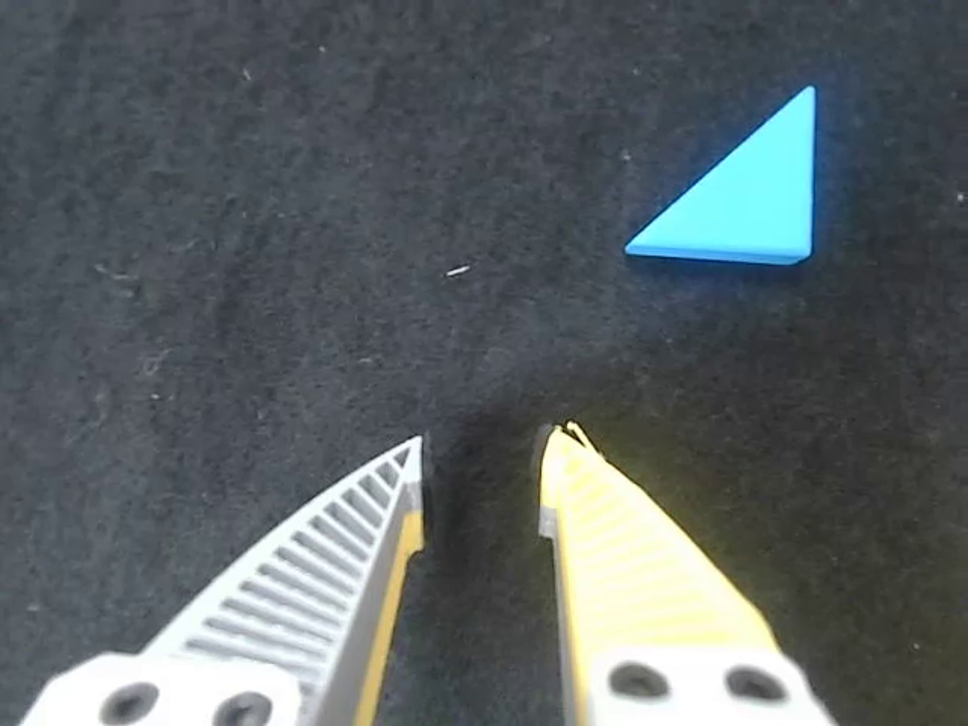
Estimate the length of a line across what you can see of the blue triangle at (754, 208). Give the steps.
Actual size: about 2.4 cm
Edges: (716, 165), (799, 261)
Size in the image = sqrt((799 - 716)^2 + (261 - 165)^2) = 127 px
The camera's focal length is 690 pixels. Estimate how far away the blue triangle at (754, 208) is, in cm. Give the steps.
Distance from the camera = focal length * actual size / size in the image = 690 * 2.4 / 127 = 13.0 cm
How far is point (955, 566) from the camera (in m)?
0.139
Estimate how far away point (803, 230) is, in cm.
12.9
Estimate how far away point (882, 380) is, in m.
0.139
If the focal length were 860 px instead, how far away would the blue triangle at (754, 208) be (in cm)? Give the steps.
Distance from the camera = focal length * actual size / size in the image = 860 * 2.4 / 127 = 16.3 cm
